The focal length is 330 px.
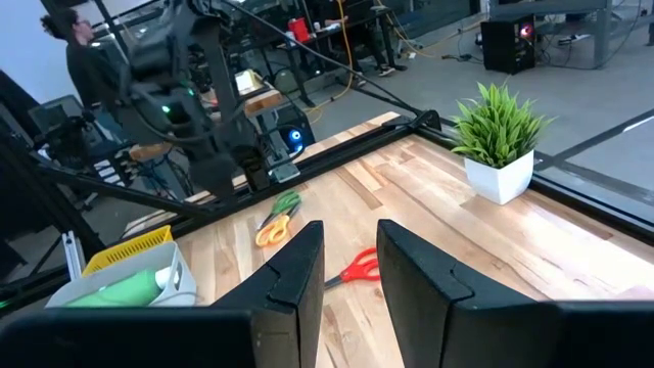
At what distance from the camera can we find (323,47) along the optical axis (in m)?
4.707

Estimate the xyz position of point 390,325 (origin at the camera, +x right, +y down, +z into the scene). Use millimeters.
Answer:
(76, 162, 379)

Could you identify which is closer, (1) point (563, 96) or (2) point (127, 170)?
(2) point (127, 170)

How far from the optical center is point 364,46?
16.747ft

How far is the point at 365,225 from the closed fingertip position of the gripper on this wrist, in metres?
0.448

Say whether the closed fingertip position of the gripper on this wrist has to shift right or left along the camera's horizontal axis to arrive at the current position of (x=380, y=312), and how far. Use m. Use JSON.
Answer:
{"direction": "right", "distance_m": 0.057}

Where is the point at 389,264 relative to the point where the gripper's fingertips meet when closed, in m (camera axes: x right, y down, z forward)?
(0.008, 0.004, -0.016)

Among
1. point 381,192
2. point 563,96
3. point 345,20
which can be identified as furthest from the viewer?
point 345,20

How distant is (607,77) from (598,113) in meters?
0.794

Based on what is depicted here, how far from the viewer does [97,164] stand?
5.442ft

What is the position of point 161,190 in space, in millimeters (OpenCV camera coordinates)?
(-873, 37, 1774)

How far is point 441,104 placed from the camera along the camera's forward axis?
3418mm

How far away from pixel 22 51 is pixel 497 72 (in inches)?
184.82

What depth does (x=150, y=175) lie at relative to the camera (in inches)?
69.39

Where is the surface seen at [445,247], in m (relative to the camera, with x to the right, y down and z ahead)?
(0.166, 0.088, 0.457)

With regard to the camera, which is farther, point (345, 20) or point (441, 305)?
point (345, 20)

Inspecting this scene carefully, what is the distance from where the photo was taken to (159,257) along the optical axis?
52.2 centimetres

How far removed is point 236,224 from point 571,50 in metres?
4.345

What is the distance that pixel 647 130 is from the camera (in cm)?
215.9

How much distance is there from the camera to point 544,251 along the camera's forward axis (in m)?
0.403

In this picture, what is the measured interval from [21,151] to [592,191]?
879mm

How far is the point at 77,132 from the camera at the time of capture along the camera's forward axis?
1.588 metres

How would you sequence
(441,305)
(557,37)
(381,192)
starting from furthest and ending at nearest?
(557,37), (381,192), (441,305)

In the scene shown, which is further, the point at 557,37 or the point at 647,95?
the point at 557,37

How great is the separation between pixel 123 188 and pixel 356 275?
0.488 meters

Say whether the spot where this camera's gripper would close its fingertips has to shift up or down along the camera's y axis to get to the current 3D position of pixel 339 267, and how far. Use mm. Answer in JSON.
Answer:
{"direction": "down", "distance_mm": 103}

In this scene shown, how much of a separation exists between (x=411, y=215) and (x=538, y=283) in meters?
0.206
